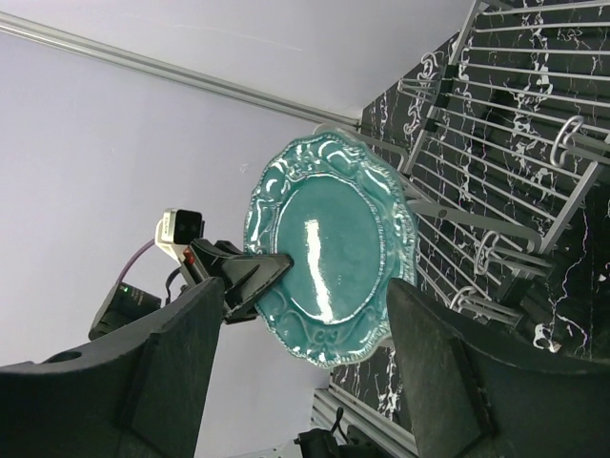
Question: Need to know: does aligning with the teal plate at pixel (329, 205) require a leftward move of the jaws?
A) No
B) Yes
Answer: A

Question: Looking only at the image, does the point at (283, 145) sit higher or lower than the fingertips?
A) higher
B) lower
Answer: A

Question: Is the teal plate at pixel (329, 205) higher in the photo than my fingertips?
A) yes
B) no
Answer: A

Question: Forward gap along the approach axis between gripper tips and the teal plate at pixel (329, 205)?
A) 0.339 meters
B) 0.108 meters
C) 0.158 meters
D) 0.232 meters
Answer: C

